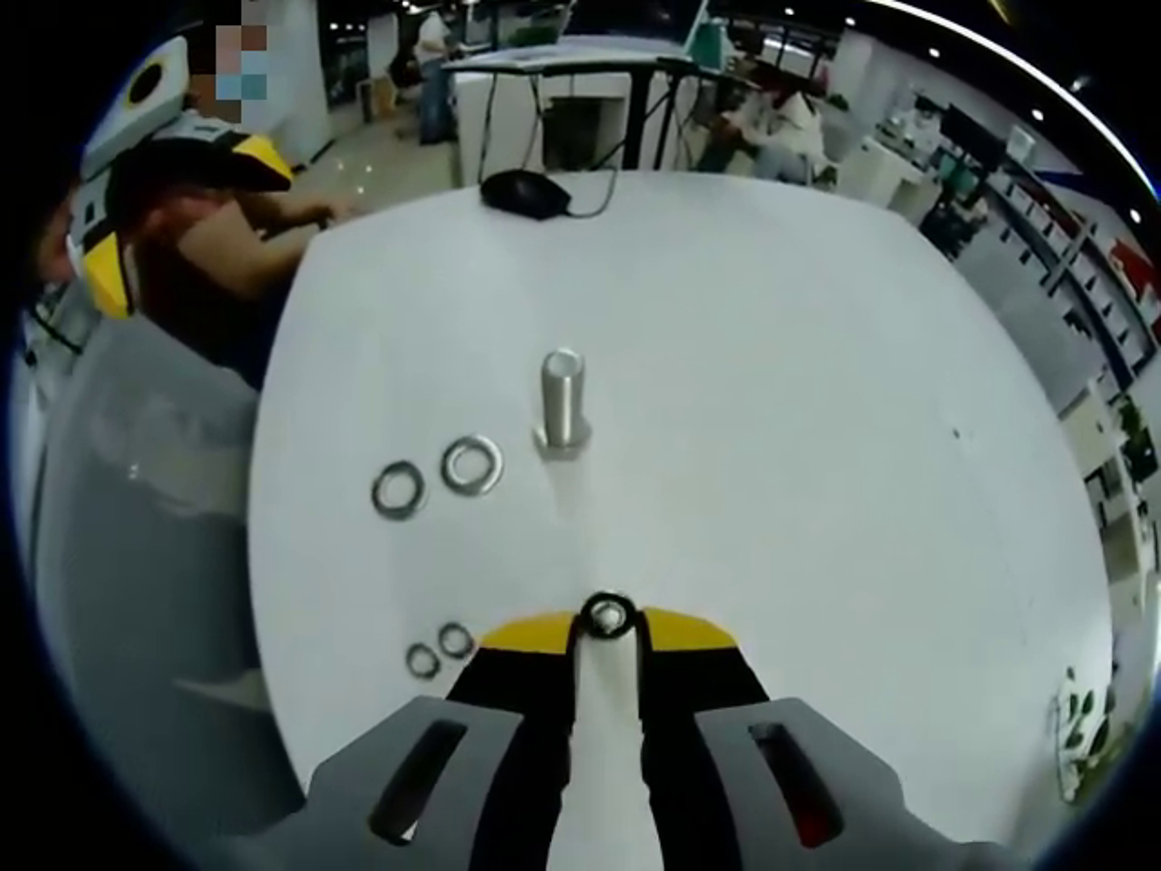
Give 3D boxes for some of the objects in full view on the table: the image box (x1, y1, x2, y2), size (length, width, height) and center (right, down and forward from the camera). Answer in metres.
1. silver metal bolt: [537, 348, 591, 459], [0.026, 0.021, 0.068], [-0.009, -0.011, 0.192] m

